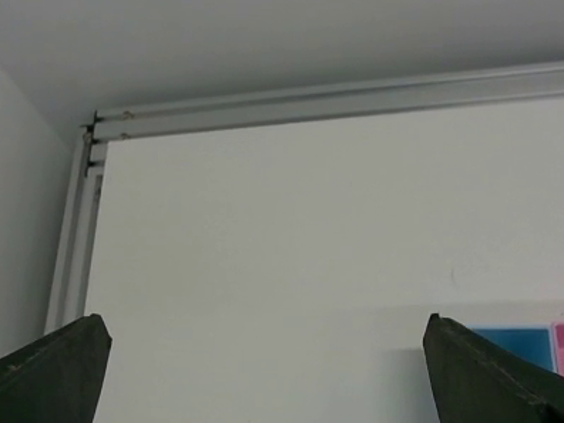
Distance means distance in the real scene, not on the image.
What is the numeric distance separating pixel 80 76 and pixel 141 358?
1.066ft

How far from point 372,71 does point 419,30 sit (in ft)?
0.222

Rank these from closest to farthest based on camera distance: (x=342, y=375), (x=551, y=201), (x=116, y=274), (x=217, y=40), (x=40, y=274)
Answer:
1. (x=342, y=375)
2. (x=551, y=201)
3. (x=116, y=274)
4. (x=217, y=40)
5. (x=40, y=274)

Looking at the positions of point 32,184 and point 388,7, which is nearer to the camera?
point 388,7

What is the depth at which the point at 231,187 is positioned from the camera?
0.556 m

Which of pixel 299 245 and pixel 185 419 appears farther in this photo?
pixel 299 245

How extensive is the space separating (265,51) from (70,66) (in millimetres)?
211

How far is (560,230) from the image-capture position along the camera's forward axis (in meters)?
0.481

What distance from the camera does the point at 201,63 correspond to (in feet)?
1.996

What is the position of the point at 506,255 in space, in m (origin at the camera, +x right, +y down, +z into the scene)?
(0.194, 0.038, 0.478)

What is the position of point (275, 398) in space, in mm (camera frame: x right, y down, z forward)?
(-5, 155, 451)

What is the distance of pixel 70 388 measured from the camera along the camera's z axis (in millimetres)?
123

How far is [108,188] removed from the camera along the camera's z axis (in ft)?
1.900

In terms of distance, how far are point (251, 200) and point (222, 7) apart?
18.4 centimetres

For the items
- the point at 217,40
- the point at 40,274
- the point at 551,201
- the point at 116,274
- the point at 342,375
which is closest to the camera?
the point at 342,375

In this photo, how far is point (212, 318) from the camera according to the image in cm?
49.3

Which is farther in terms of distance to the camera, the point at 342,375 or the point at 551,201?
the point at 551,201

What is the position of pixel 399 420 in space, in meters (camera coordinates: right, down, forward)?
(0.093, 0.166, 0.427)

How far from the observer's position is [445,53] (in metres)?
0.593

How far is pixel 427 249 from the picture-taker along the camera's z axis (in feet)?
1.614

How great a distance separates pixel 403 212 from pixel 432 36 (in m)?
0.190

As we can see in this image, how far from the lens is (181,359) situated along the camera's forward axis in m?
0.480

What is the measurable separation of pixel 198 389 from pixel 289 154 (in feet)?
0.798
